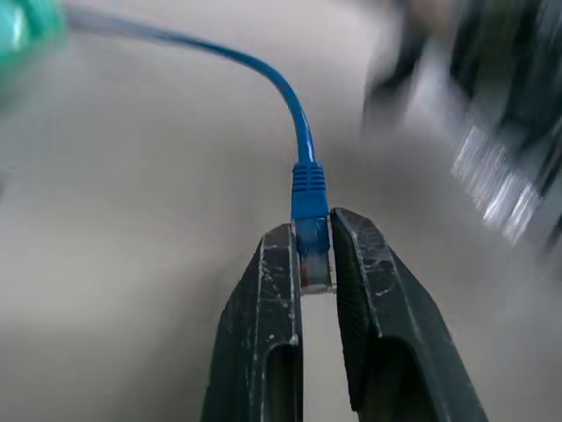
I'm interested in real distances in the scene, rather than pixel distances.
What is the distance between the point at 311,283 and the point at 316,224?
0.055 feet

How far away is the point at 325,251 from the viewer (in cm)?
9.1

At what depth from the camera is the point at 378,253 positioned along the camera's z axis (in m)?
0.072

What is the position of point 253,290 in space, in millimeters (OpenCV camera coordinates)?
(-5, 15, 66)

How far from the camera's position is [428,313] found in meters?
0.062

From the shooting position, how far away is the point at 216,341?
62 millimetres

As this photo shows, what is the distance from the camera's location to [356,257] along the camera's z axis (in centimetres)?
7.2

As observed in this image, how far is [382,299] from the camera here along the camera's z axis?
6.2 cm

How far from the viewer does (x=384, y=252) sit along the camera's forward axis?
7.2cm

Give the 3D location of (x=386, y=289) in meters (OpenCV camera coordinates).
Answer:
(0.020, 0.014, 0.064)

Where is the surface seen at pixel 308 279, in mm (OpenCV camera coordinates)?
(7, 17, 88)

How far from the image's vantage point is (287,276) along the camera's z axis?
0.068m

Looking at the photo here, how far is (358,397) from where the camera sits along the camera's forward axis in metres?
0.066
